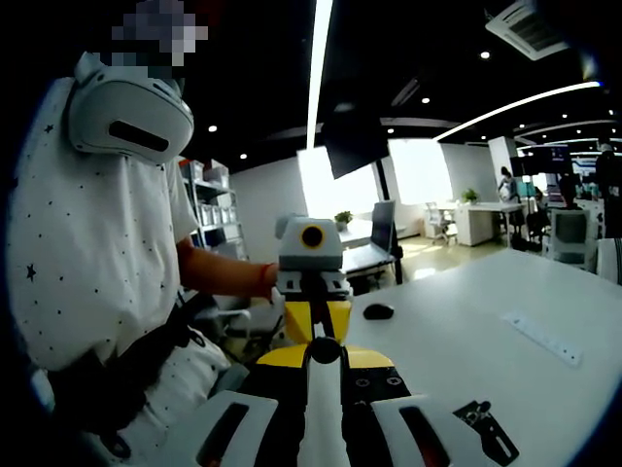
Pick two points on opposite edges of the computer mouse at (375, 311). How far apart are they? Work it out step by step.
True size ~ 9.4 cm
Endpoints: (363, 311), (393, 311)
Apparent size = 393 - 363 = 30 px
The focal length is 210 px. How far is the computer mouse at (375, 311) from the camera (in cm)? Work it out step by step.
Depth = focal length * true size / apparent size = 210 * 9.4 / 30 = 65.8 cm
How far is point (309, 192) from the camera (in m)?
4.276
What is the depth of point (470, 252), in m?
2.950
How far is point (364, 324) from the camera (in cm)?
59.4
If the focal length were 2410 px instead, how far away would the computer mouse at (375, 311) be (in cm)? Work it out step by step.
Depth = focal length * true size / apparent size = 2410 * 9.4 / 30 = 755.1 cm
